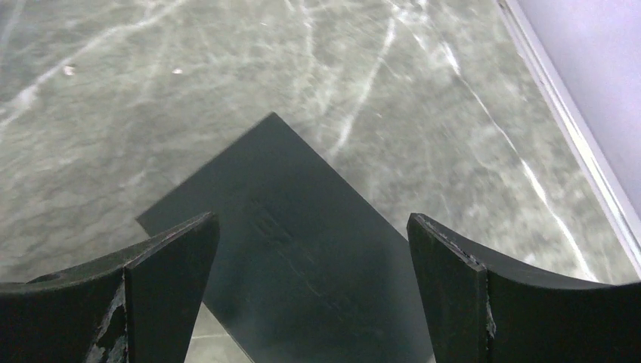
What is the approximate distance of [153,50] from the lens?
0.244 metres

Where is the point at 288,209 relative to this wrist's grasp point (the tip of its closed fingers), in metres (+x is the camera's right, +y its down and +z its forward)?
(-0.015, -0.002, 0.033)

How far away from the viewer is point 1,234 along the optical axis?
0.637ft

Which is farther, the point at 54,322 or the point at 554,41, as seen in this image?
the point at 554,41

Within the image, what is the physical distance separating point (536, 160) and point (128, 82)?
29.6 cm

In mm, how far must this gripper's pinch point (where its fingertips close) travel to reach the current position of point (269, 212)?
41

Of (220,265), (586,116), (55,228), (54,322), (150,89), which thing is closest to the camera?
(54,322)

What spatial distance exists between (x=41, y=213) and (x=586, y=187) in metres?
0.358

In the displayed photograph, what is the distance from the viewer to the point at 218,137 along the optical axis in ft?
0.732

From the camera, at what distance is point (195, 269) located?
124 millimetres

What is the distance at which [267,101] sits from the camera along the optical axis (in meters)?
0.235

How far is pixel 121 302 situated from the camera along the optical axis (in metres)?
0.079

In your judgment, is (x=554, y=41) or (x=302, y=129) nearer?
(x=302, y=129)

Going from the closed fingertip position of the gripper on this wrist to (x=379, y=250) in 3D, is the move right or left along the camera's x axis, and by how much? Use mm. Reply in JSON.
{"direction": "right", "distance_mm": 34}

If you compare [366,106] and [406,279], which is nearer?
[406,279]

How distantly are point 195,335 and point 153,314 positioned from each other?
10.3 cm

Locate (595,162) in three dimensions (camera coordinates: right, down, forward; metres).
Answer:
(0.194, -0.012, 0.234)

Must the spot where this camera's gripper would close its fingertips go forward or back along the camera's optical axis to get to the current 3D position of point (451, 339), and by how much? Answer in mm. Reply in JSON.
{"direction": "back", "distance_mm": 49}

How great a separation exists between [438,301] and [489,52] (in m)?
0.227

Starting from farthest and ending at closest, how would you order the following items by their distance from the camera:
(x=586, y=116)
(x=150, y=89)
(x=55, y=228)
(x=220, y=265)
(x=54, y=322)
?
(x=586, y=116)
(x=150, y=89)
(x=55, y=228)
(x=220, y=265)
(x=54, y=322)

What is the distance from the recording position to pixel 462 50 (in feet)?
0.853

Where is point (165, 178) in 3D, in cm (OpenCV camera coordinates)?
(-10.4, -0.1, 21.1)

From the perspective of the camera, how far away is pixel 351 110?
0.236m

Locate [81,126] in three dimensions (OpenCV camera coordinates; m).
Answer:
(-0.166, -0.036, 0.220)

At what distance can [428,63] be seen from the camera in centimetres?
25.3

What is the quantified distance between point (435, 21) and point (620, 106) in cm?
15.4

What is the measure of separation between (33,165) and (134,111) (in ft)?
0.227
